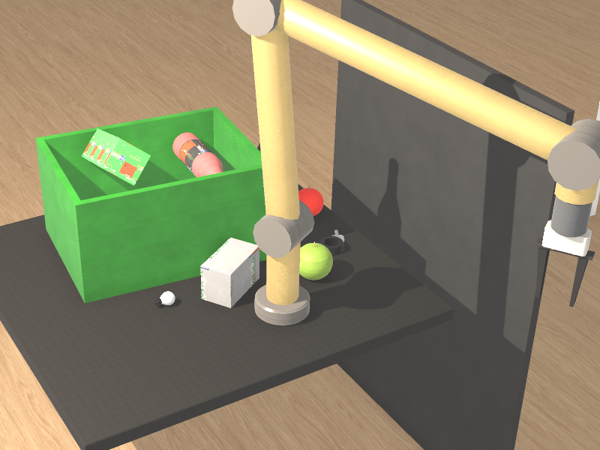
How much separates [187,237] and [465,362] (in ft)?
2.538

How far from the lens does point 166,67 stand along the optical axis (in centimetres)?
481.5

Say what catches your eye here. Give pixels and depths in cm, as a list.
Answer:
- bulb (165,298): 201.8 cm
- bottle (196,155): 218.1 cm

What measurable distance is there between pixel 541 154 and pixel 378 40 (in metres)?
0.312

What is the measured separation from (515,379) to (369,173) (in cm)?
62.8

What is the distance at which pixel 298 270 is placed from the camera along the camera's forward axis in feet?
6.455

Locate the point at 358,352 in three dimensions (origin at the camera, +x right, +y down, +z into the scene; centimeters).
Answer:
(10.9, 23.8, 195.8)

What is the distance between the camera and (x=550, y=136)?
1561 mm

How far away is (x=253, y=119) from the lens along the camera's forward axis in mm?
4362

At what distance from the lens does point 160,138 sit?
2263 mm

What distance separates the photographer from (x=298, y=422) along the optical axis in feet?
9.116

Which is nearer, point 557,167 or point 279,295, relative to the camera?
point 557,167

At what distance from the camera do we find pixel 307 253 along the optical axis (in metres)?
2.086

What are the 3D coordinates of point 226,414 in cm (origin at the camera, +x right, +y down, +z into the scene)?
(-19.6, 50.6, 279.9)

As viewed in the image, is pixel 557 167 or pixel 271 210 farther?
pixel 271 210

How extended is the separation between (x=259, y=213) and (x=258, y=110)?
13.91 inches

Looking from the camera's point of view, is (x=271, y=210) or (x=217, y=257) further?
(x=217, y=257)

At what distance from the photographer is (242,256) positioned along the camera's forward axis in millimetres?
2046
